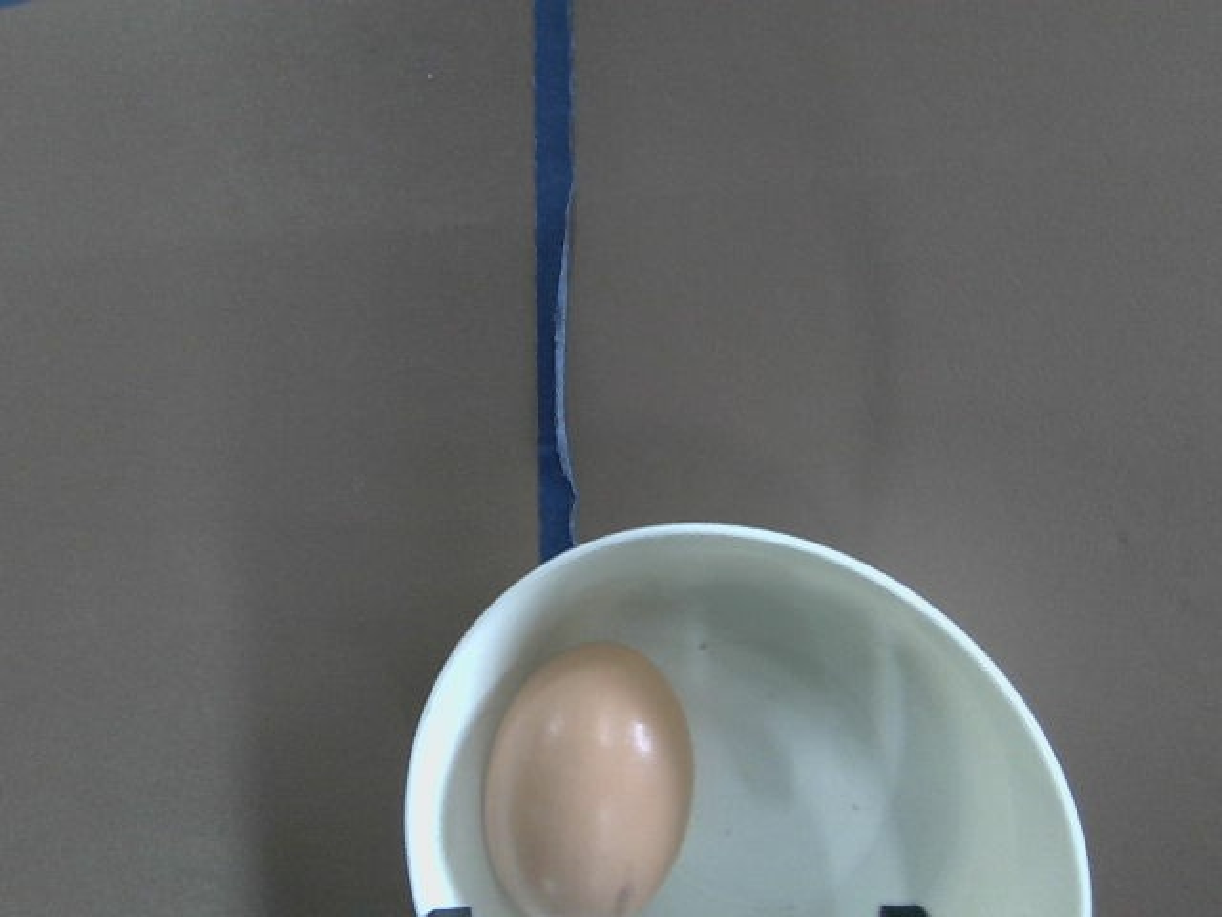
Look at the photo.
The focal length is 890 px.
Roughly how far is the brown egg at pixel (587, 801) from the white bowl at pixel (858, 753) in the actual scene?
It's about 61 mm.
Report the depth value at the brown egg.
173 mm, roughly.
